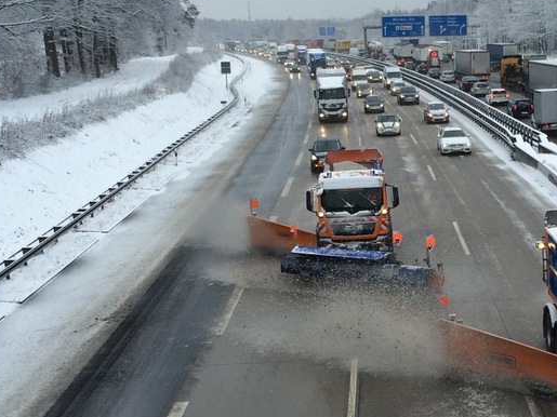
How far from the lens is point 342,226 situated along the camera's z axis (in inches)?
844

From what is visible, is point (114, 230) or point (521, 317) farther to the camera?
point (114, 230)

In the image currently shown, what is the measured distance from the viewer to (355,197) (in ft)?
70.3

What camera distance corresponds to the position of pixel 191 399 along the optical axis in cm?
1434

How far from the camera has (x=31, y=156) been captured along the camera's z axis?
33680 mm

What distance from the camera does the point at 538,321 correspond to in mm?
17048

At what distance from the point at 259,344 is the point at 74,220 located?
12422 mm

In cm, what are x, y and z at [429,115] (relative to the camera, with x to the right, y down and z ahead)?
(966, -595, 5563)

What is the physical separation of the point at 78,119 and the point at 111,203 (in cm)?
1042

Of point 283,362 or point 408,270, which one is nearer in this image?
point 283,362

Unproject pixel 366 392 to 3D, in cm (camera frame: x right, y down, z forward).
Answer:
(141, 299, 1402)

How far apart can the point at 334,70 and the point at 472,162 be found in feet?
132

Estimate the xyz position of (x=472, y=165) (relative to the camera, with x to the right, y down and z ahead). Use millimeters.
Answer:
(8640, -1927, 38643)

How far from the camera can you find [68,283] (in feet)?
72.4

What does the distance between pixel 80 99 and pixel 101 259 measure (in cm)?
2789

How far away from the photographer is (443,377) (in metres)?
14.4

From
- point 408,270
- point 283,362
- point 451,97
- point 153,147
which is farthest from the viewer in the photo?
point 451,97

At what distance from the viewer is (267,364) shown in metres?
15.7

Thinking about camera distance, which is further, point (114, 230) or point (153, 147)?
point (153, 147)

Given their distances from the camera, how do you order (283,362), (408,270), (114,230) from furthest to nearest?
(114,230), (408,270), (283,362)

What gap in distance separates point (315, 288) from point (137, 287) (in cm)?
425

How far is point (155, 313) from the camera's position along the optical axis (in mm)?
19207

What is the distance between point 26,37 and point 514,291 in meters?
45.3
